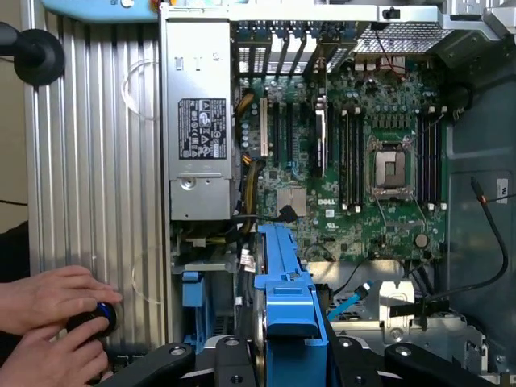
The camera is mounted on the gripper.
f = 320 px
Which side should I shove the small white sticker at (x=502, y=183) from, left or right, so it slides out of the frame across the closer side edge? left
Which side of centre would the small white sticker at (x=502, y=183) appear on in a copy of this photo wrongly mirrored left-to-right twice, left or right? right
